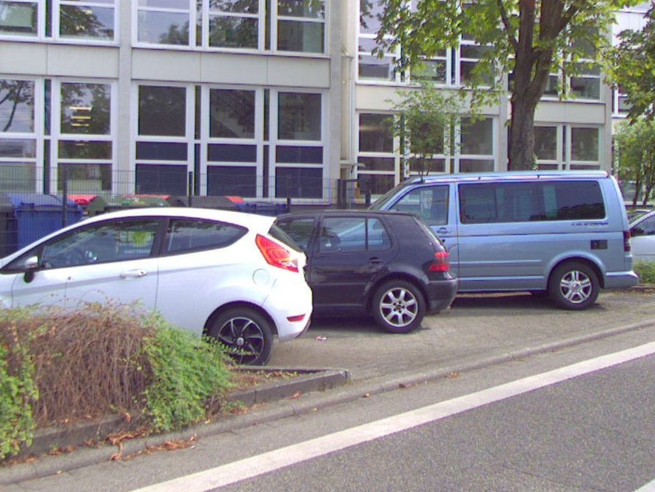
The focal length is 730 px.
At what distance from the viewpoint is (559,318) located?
32.0 feet

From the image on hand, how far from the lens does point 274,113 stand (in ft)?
76.0

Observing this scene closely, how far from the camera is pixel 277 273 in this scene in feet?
21.8

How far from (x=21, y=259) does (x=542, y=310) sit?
23.1 feet

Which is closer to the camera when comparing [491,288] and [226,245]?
[226,245]

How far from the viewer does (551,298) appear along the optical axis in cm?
1197

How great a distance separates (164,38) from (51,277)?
1689 centimetres

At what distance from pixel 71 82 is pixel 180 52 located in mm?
3266

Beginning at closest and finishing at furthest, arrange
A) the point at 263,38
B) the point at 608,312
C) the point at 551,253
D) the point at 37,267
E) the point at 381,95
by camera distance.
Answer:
the point at 37,267 < the point at 608,312 < the point at 551,253 < the point at 263,38 < the point at 381,95

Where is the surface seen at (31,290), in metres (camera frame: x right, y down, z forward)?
(-2.68, 0.39, 6.47)

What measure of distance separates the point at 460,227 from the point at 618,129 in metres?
25.2

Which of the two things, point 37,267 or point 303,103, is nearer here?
point 37,267

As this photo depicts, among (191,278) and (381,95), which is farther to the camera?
(381,95)

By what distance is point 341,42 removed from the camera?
23.7 m

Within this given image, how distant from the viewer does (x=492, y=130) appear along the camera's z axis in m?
25.7

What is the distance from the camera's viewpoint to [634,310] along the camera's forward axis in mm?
10528

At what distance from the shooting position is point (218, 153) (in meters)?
18.3

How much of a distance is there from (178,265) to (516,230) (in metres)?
6.01

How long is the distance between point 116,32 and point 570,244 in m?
11.7

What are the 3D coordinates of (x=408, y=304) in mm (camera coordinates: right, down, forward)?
(932, 655, 8820)

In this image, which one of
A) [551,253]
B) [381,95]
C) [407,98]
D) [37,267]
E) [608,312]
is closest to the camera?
[37,267]

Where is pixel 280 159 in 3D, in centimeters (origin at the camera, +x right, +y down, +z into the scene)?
(-125, -215, 1887)

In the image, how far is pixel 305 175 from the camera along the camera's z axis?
62.7ft
